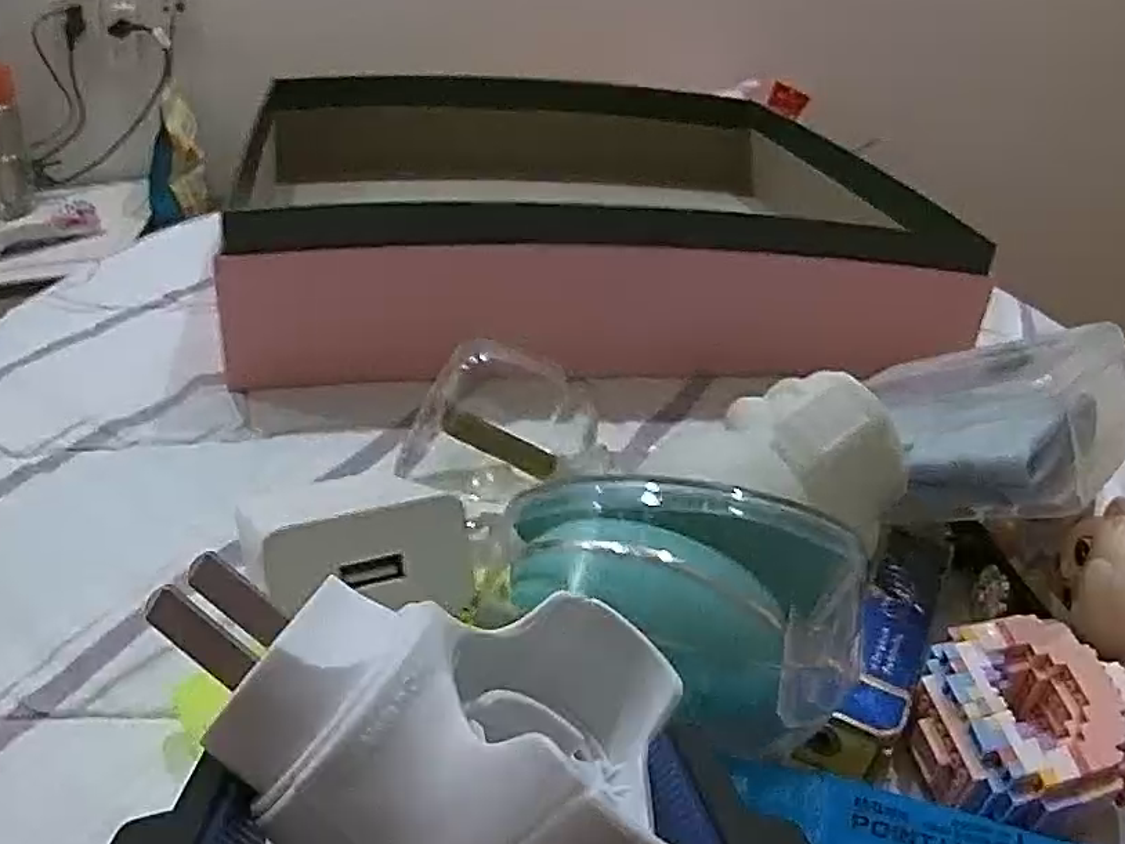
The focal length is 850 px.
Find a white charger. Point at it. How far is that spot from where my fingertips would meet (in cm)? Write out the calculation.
Where the fingertips would meet: pixel (448, 743), depth ≈ 13.1 cm
White charger: pixel (390, 538), depth ≈ 15.0 cm
Ahead = object depth - fingertip depth = 15.0 - 13.1 = 1.9 cm
Right of the fingertips ≈ -1.0 cm
Down from the fingertips ≈ -3.2 cm
Distance = √(ahead² + right² + down²) = √(1.9² + (-1.0)² + (-3.2)²) = 3.9 cm
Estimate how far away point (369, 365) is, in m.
0.26
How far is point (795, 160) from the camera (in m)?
0.39
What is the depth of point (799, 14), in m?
1.21
